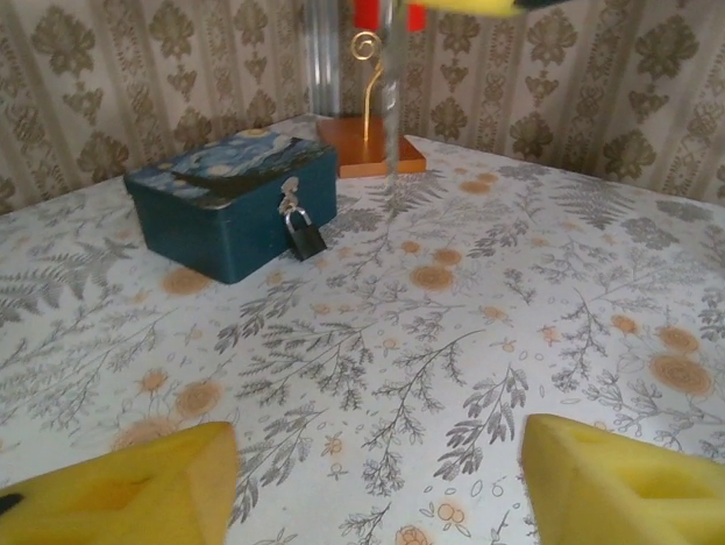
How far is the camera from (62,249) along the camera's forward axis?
0.450m

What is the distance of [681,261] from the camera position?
439 mm

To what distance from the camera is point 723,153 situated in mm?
561

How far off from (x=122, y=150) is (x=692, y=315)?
2.206ft

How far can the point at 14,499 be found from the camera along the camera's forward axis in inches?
2.56

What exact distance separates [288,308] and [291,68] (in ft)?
1.940

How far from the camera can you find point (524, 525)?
230 millimetres

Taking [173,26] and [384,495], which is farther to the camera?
[173,26]

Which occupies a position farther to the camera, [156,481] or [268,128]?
[268,128]

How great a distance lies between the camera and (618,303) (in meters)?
0.384

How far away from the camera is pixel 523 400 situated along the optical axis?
29.8 centimetres

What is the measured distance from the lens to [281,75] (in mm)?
796

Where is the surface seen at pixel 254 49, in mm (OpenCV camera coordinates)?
(-174, -359, 732)

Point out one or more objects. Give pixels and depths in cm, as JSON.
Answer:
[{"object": "tin", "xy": [221, 205], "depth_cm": 36.1}]

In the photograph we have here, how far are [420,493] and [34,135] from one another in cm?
56.3

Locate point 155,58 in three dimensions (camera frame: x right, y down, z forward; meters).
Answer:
(-0.275, -0.284, 0.604)

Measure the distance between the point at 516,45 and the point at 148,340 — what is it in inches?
24.43

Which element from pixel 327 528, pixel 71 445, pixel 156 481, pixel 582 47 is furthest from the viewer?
pixel 582 47
